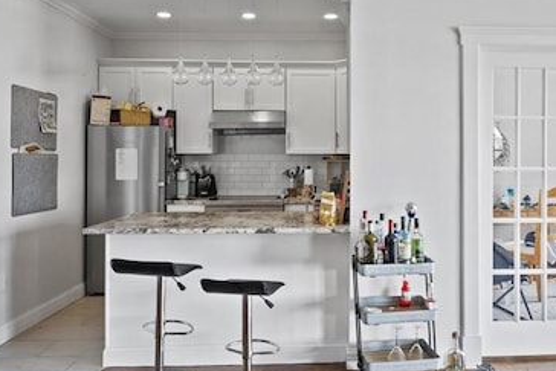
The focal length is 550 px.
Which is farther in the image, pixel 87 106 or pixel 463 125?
pixel 87 106

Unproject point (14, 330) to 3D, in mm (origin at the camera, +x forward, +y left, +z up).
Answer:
(4356, 1926, -1069)

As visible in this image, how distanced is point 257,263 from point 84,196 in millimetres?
2590

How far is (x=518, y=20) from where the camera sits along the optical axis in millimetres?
3288

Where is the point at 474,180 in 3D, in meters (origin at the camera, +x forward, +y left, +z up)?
(3.32, -1.24, 0.03)

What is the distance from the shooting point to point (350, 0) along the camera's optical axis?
11.1 ft

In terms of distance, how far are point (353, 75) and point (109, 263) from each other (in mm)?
1934

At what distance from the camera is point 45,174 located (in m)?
4.71

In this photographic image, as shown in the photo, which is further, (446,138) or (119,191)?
(119,191)

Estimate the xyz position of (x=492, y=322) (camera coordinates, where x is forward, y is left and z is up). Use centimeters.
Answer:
(350, -142, -91)

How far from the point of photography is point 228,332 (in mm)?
3634

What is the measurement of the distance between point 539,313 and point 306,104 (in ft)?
10.5

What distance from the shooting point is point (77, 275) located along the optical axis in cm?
541

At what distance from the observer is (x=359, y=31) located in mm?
3358

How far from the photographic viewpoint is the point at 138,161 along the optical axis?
213 inches

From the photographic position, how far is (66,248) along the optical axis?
204 inches

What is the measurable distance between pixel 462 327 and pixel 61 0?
422 centimetres

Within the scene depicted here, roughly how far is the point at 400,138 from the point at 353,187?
428mm

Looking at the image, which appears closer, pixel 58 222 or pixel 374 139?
pixel 374 139

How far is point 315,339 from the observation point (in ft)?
11.8

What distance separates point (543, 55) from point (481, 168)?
2.79 feet
